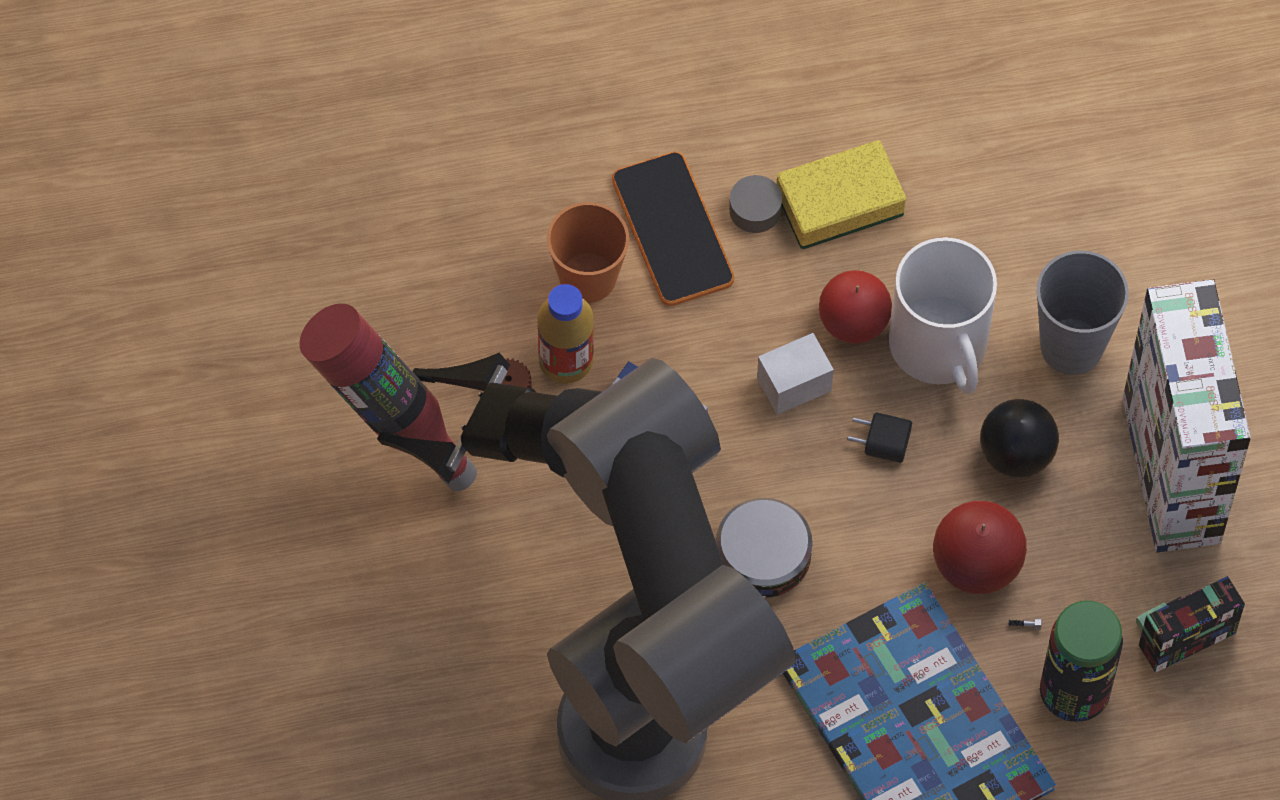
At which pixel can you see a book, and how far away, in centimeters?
(913, 709), 436.9 centimeters

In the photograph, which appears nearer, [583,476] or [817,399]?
[583,476]

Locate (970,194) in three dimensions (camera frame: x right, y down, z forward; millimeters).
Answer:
(304, -189, 4604)

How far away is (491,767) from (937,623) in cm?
41.3

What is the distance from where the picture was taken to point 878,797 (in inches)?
170.62

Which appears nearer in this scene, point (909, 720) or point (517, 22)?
point (909, 720)

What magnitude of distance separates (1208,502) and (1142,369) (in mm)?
131

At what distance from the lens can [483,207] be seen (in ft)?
15.07

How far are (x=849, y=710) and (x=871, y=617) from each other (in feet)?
0.30

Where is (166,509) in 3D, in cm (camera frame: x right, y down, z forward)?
(-42.1, 9.7, 445.9)

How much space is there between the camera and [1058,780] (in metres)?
4.36

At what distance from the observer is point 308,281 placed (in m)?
4.56

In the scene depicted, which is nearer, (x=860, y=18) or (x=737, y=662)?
(x=737, y=662)

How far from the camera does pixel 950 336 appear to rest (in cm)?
443.3

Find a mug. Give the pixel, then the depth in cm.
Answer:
[943, 312], 454.7 cm

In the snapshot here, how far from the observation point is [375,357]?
430.5cm

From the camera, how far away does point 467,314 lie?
454.6 centimetres

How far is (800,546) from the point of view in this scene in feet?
14.47

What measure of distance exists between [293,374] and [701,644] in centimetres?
69.0
